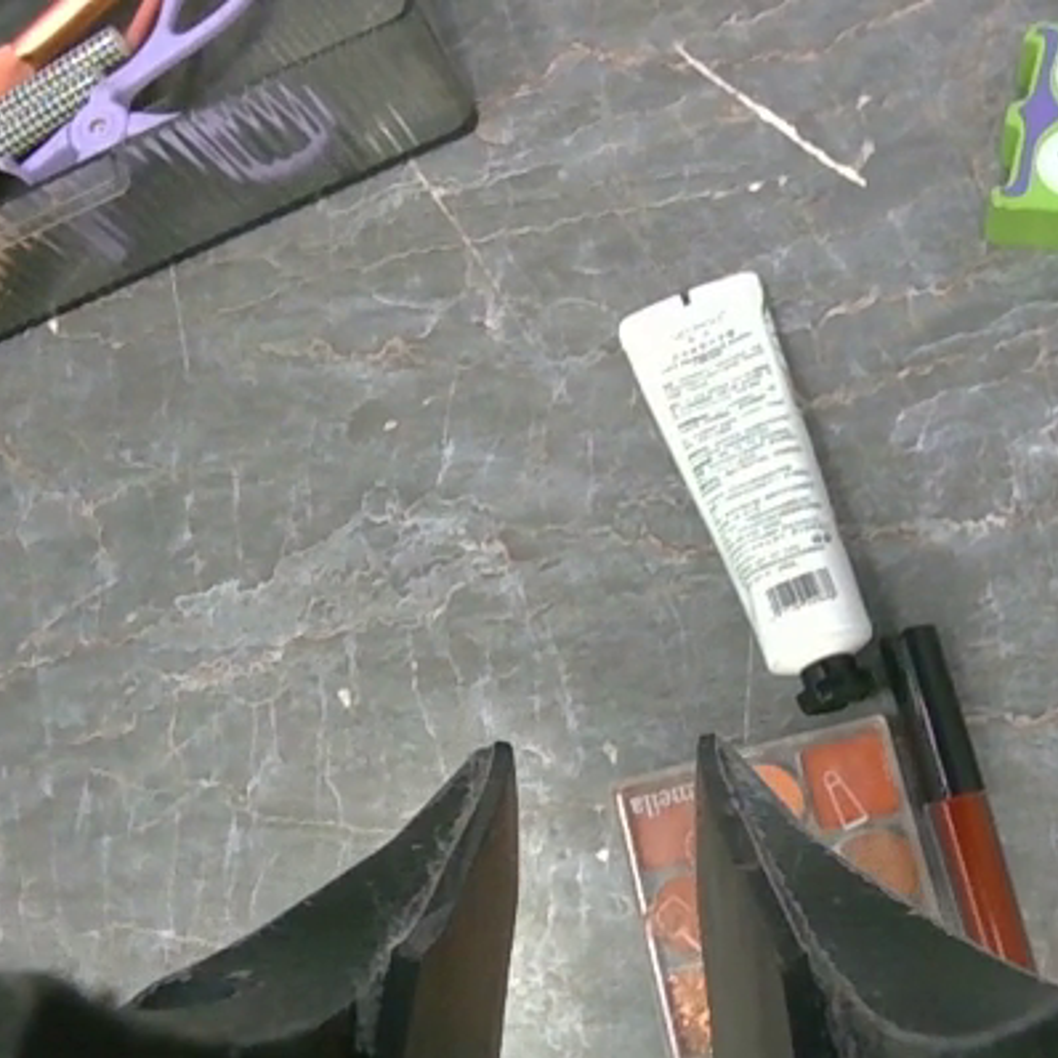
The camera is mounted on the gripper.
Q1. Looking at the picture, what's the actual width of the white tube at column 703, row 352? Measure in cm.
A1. 2.8 cm

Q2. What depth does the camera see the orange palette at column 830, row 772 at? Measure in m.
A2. 0.255 m

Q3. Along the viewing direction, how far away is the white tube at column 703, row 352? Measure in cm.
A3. 28.6 cm

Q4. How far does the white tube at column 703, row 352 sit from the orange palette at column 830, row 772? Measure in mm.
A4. 109 mm

